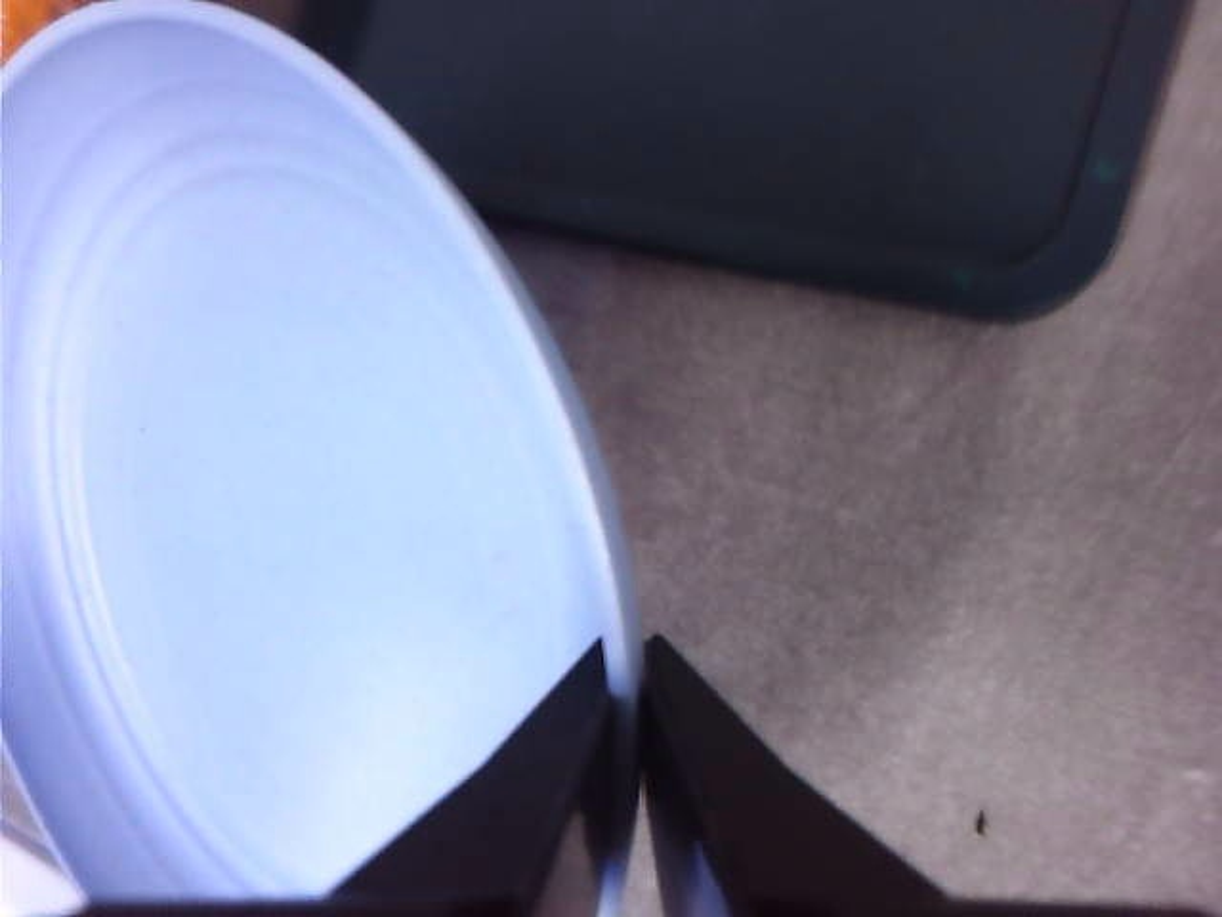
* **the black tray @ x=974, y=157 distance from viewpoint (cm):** 22.7
